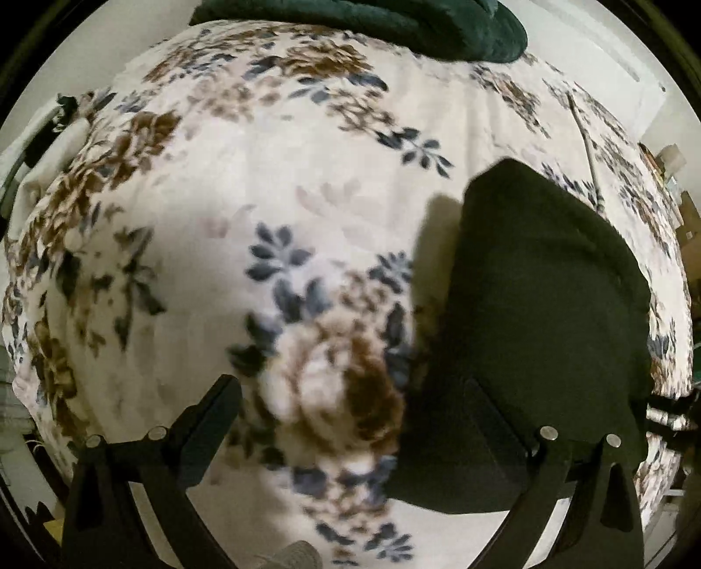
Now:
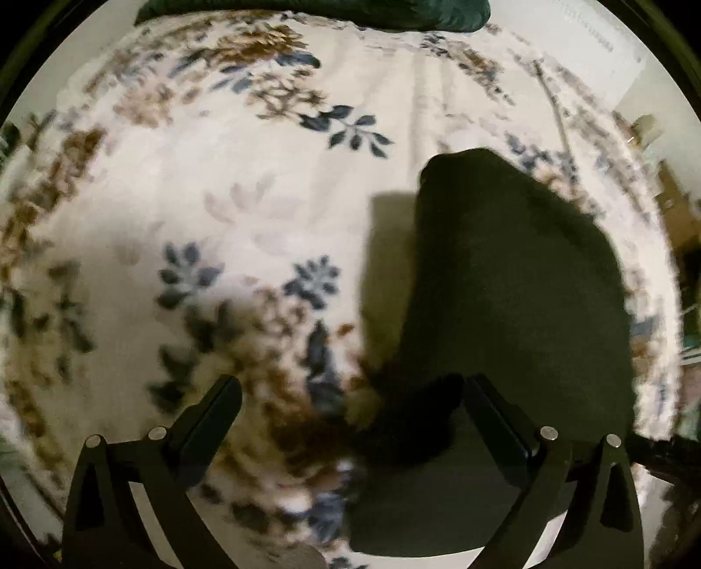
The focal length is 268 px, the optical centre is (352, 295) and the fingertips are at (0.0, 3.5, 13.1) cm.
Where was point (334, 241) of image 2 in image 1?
[410, 240]
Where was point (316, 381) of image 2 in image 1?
[392, 352]
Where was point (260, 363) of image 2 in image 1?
[345, 333]
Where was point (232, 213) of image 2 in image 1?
[322, 207]
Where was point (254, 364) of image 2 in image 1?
[340, 334]
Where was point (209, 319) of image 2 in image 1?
[298, 293]
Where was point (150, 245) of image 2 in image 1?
[239, 223]
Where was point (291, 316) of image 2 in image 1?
[374, 296]
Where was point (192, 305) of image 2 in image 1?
[282, 279]
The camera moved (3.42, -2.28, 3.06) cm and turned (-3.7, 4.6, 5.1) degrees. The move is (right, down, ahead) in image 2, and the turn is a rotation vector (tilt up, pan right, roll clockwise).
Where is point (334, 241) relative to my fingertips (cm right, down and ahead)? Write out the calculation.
Same point in image 1: (410, 240)
Lens distortion: small
Without the rotation = (410, 240) rotated by (3.7, -4.6, -5.1) degrees = (383, 219)
Parallax in x = 383 - 334 = 49 px
Pixels from centre = 383 - 352 = 31 px
Depth = (focal length * move right - pixels from centre * move ahead) / parallax = (268 * 3.42 - 31 * 3.06) / 49 = (916.56 - 94.86) / 49 = 821.7 / 49 = 16.8 cm
Right of the camera = (x - centre x) * depth / focal length = (334 - 352) * 16.8 / 268 = -1.1 cm
Down from the camera = (y - centre y) * depth / focal length = (241 - 295) * 16.8 / 268 = -3.4 cm
Offset = (right, down, depth) - fingertips = (-1.1, -3.4, 16.8) - (0.0, 3.5, 13.1) = (-1.1, -6.9, 3.7) cm
Between the fingers? no
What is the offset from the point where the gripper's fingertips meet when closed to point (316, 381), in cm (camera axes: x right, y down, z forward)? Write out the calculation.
Same point in image 1: (392, 352)
Lens distortion: small
Without the rotation = (392, 352) rotated by (3.7, -4.6, -5.1) degrees = (374, 331)
Parallax in x = 374 - 316 = 58 px
Pixels from centre = 374 - 352 = 22 px
Depth = (focal length * move right - pixels from centre * move ahead) / parallax = (268 * 3.42 - 22 * 3.06) / 58 = (916.56 - 67.32) / 58 = 849.24 / 58 = 14.6 cm
Right of the camera ~ -2.1 cm
Down from the camera ~ 5.0 cm
Offset = (right, down, depth) - fingertips = (-2.1, 5.0, 14.6) - (0.0, 3.5, 13.1) = (-2.1, 1.5, 1.5) cm
Between the fingers? no
